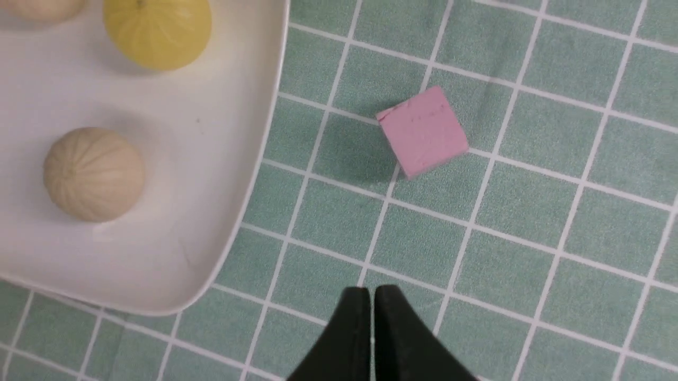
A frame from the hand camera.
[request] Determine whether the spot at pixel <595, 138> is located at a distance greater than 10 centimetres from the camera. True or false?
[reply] True.
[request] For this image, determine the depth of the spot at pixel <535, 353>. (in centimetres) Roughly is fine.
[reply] That's 26 centimetres.
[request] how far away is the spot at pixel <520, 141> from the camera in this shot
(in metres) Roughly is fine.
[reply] Its depth is about 0.27 metres.
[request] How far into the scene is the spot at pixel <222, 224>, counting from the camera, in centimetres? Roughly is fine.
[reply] Estimated at 28 centimetres.
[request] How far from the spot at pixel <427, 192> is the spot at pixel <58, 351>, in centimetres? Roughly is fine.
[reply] About 25 centimetres apart.
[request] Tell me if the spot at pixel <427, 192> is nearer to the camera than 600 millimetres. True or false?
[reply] True.
